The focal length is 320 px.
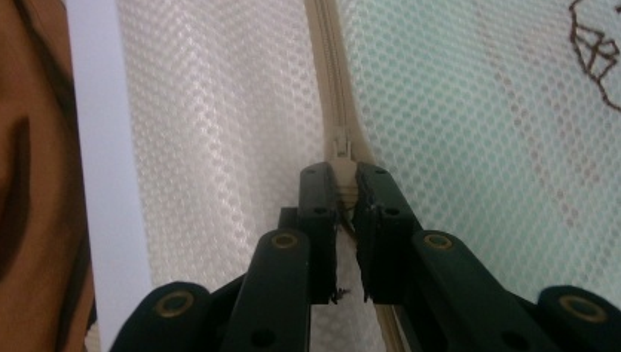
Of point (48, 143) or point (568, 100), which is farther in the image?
point (48, 143)

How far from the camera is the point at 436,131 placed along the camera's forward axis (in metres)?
0.129

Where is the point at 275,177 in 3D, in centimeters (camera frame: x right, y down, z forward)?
(-1.3, 0.1, 12.2)

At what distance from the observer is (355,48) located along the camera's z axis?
0.376ft

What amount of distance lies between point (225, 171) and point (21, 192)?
0.451 ft

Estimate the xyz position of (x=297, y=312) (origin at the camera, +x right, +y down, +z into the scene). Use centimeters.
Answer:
(-0.2, 2.2, 5.2)

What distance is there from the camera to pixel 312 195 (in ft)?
0.275

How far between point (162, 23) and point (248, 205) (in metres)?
0.083

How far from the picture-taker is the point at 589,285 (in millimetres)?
121

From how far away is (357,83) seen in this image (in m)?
0.112

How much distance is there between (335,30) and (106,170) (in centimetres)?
10.2

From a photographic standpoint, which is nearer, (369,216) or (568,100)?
(369,216)

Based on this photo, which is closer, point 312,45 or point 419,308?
point 419,308

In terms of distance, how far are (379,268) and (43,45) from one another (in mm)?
229

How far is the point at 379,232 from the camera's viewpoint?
0.074m

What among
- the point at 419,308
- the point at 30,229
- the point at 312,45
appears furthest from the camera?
the point at 30,229

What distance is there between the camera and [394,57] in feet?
0.431

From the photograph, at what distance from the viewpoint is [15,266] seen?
0.544ft

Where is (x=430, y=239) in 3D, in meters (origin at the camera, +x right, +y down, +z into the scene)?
(0.026, 0.014, 0.071)

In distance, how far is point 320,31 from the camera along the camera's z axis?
11.6 cm

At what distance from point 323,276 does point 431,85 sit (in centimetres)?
9.5

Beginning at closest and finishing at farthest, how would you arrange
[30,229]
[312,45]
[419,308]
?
[419,308], [312,45], [30,229]

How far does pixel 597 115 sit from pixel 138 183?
18.2cm
